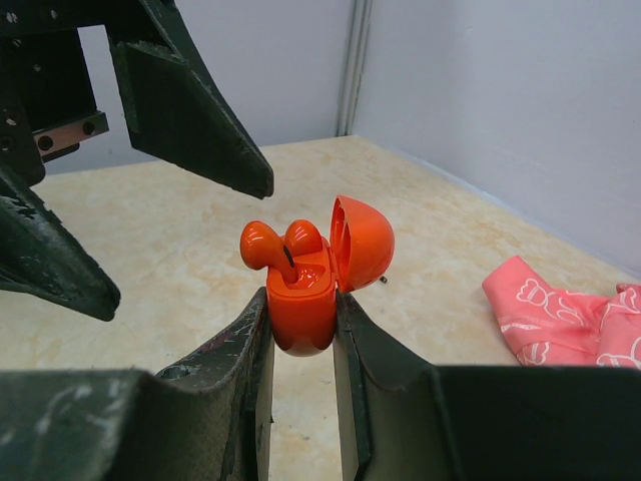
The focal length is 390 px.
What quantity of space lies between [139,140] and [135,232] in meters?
0.354

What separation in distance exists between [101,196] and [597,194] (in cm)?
70.7

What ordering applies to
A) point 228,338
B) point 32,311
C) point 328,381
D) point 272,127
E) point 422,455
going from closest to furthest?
point 422,455, point 228,338, point 328,381, point 32,311, point 272,127

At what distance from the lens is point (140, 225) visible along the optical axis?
50.3cm

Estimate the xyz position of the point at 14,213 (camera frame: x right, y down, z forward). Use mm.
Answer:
(-72, -7, 92)

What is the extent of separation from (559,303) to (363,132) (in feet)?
2.120

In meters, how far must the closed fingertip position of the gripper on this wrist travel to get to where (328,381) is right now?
0.213

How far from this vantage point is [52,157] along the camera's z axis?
0.162m

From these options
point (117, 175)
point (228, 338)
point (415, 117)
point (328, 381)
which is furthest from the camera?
point (415, 117)

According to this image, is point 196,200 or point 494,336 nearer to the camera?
point 494,336

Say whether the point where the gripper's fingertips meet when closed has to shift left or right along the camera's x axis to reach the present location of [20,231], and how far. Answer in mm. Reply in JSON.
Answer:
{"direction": "left", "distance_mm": 68}

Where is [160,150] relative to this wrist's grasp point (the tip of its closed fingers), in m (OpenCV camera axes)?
(-0.065, -0.060, 0.020)

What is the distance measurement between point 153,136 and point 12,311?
0.312 metres

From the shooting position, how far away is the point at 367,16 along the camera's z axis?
32.24 inches

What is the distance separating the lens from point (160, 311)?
1.258 feet

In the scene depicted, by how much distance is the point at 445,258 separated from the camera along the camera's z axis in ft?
1.707

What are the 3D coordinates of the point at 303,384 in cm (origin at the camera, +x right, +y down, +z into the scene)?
(-1.4, 11.9, 33.2)

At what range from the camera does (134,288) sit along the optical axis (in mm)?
406

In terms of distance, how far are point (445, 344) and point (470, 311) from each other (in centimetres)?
6.8

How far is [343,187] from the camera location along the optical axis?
0.668 metres

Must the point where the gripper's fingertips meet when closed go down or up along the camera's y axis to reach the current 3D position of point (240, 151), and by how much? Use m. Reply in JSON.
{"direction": "up", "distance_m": 0.055}

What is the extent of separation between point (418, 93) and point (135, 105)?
2.347ft

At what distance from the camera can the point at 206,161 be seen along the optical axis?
160 mm

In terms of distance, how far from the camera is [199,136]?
0.507 ft

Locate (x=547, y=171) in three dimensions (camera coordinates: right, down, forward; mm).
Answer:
(355, -112, 609)

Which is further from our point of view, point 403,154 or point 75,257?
point 403,154

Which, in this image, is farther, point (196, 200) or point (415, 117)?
point (415, 117)
